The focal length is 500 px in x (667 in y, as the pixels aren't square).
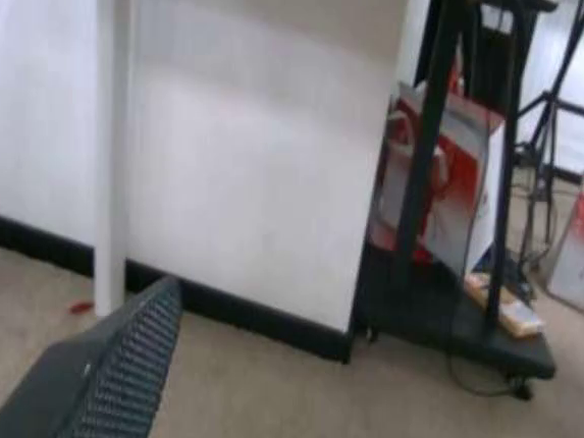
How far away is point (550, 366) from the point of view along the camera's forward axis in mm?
920

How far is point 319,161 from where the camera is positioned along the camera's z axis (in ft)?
2.78

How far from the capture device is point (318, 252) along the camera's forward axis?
0.89 meters

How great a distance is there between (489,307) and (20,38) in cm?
94.4

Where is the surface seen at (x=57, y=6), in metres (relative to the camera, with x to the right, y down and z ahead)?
(-0.384, -0.263, 0.871)

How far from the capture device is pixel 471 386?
952 millimetres

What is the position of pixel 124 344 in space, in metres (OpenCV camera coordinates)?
(-0.030, 0.017, 0.093)

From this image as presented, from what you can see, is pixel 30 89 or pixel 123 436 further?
pixel 30 89

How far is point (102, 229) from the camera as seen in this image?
33.71 inches

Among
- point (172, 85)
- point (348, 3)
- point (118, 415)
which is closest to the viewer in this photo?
point (118, 415)

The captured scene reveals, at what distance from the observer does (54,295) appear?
92.8 centimetres

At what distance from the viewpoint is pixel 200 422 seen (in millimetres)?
750

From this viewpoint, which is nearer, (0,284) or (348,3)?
(348,3)

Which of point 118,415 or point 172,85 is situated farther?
point 172,85

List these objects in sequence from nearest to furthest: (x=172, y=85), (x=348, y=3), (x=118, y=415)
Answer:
1. (x=118, y=415)
2. (x=348, y=3)
3. (x=172, y=85)

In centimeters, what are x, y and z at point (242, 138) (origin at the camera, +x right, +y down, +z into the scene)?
(-8.0, -10.1, 86.3)

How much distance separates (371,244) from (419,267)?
0.12 m

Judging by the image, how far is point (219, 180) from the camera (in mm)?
890

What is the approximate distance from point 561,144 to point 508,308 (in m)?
2.01

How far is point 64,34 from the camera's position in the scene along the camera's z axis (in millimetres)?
881

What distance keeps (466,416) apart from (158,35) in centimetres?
72.9

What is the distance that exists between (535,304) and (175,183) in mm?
986

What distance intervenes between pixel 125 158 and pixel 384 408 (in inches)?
21.24
